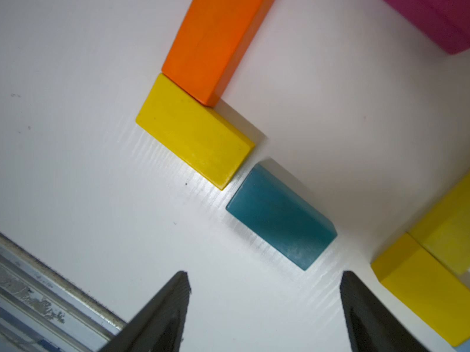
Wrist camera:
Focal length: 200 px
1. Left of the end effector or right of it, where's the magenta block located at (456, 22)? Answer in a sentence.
I'm going with right.
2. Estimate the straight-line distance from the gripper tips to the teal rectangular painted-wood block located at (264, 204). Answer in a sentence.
I'd put it at 3.8 cm.
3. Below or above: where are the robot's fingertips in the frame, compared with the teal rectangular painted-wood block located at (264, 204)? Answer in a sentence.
In the frame, the robot's fingertips are below the teal rectangular painted-wood block located at (264, 204).
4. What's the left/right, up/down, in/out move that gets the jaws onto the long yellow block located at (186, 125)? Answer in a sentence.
You'd move 4.1 cm left, 6.2 cm up and 4.3 cm forward.
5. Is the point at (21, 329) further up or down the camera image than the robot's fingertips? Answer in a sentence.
The point at (21, 329) is further down in the camera image.
